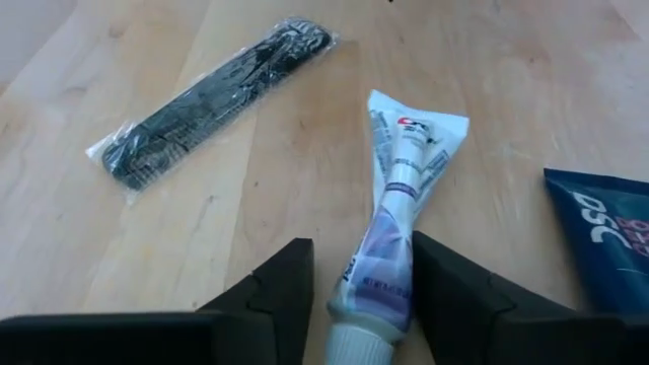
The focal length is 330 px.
Q1. The black comb seen at x=213, y=96 and the small white-and-purple tube seen at x=397, y=203: which one is nearer to the camera? Reply in plain English.
A1. Checking the black comb seen at x=213, y=96 against the small white-and-purple tube seen at x=397, y=203, the one with less depth is the small white-and-purple tube.

Q2. Which is at a greater distance from the camera, the spot at x=471, y=147 or the spot at x=263, y=273? Reply in plain English.
A2. In this photo, of the spot at x=471, y=147 and the spot at x=263, y=273, the more distant one is the spot at x=471, y=147.

Q3. Quick one: depth of the spot at x=314, y=115? Reply in plain English.
A3. The depth at the spot at x=314, y=115 is 0.145 metres.

Q4. does the camera sit more than 0.1 metres from the spot at x=100, y=31
True or false?
A4. True

Q5. depth of the spot at x=246, y=181
Reply in plain English.
A5. The spot at x=246, y=181 is at a depth of 0.127 metres.

